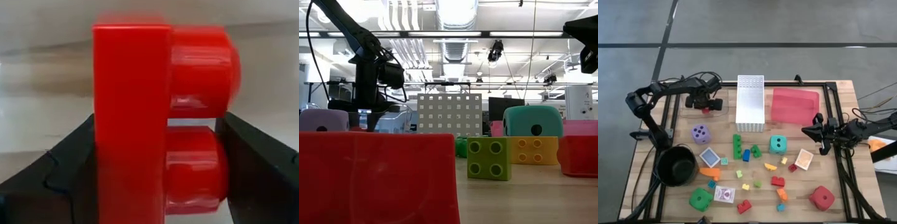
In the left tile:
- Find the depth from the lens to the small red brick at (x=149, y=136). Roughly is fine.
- 3 in
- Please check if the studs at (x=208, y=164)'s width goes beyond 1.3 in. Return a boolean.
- False
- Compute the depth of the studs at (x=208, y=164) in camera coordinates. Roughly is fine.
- 3 in
